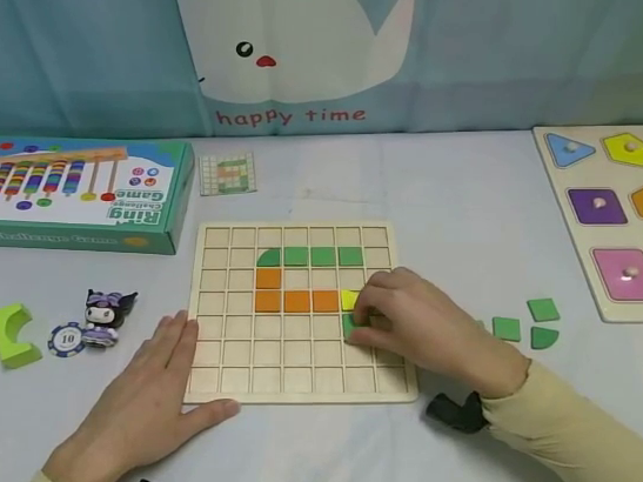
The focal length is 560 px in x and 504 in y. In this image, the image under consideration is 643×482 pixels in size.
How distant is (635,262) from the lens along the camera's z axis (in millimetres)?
626

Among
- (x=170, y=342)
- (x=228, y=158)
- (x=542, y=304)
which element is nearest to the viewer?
(x=170, y=342)

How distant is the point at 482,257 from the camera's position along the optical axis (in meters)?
0.626

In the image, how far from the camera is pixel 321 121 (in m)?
0.701

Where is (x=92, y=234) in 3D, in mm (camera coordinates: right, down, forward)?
(-247, -7, 589)

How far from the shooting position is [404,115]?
70.1 centimetres

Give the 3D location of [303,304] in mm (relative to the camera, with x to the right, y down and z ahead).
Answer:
(-19, 73, 583)

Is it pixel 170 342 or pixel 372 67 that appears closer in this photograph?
pixel 170 342

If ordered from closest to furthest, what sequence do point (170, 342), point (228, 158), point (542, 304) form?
point (170, 342) < point (542, 304) < point (228, 158)

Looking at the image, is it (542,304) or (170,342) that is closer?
(170,342)

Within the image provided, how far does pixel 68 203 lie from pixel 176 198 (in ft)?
0.382

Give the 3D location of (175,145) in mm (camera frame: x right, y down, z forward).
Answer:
(-175, -127, 649)

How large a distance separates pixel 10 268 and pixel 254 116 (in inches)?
13.46

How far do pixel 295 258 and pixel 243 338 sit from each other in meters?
0.114

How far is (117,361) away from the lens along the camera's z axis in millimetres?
548

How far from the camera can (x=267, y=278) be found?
60.2 cm

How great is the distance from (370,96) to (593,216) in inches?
11.79

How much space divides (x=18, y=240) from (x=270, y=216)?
0.922ft

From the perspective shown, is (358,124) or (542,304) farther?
(358,124)

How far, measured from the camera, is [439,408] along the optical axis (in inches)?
19.91

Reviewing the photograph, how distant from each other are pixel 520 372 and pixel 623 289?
0.752 ft

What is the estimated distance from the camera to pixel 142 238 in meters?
0.591

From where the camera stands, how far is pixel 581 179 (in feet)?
2.277
